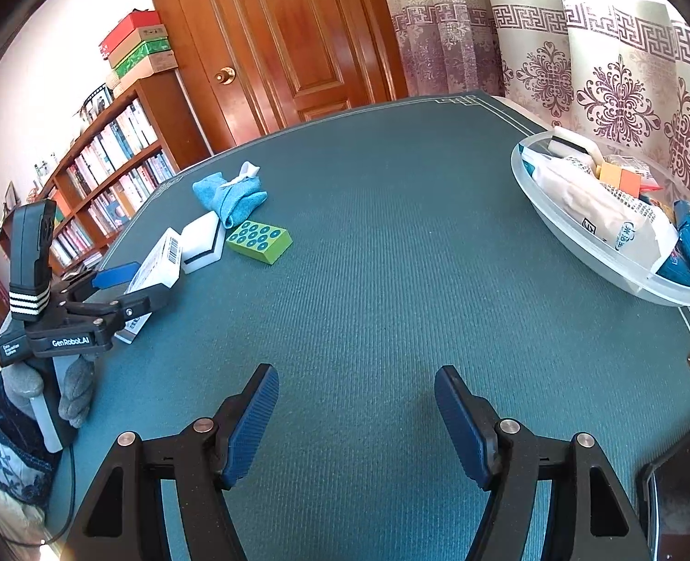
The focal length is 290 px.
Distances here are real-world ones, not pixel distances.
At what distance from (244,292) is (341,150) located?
9.30 inches

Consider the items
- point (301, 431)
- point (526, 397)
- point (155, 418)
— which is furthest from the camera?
point (155, 418)

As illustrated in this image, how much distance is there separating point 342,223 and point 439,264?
0.09 m

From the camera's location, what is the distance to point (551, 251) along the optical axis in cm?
15.6

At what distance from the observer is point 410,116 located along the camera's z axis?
1.274 feet

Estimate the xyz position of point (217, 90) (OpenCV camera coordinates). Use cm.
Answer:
(-49.6, -73.6, 83.4)

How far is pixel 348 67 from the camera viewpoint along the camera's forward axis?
0.80 metres

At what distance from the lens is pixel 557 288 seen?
0.14m

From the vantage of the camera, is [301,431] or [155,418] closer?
[301,431]

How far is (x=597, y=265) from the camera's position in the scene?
0.12m

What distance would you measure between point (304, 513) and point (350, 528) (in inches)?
0.91

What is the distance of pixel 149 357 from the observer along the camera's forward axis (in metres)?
0.19

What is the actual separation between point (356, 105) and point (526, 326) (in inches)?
40.20

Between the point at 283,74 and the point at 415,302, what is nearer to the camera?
the point at 415,302

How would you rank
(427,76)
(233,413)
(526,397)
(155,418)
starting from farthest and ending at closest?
(427,76) > (155,418) > (526,397) > (233,413)

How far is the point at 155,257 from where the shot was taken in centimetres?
20.9

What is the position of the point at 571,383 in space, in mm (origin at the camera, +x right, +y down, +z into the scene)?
(112, 50, 100)

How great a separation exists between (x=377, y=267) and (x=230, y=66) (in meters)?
1.07

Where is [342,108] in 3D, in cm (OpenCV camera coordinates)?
(-1.5, -63.4, 91.1)

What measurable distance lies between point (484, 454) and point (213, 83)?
123.2 cm

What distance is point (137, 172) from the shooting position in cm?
91.5

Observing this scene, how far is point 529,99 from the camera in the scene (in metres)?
0.35
